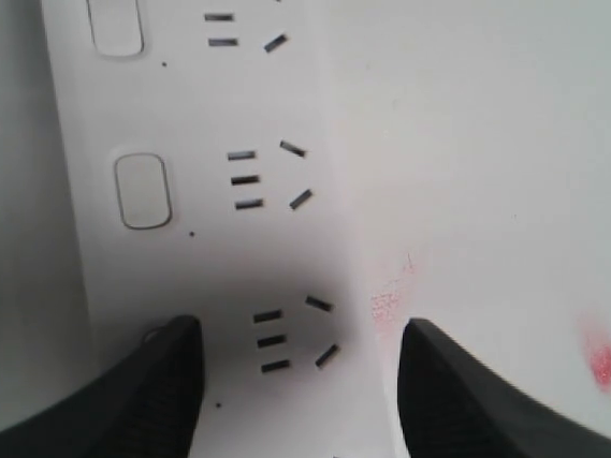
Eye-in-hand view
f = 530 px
To pick up the switch at pixel [143, 190], how wide is it across (cm)? Format: JSON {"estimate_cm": 1.1}
Need to know how long the switch at pixel [143, 190] is before moving on. In cm, please. Format: JSON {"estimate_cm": 1.7}
